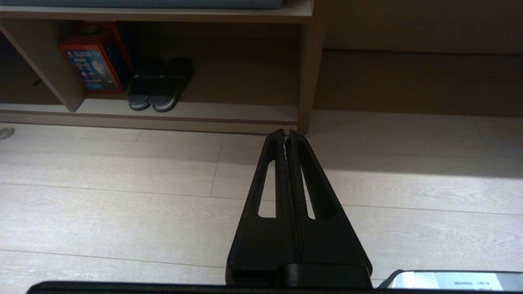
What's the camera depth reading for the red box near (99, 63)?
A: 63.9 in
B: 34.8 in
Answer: B
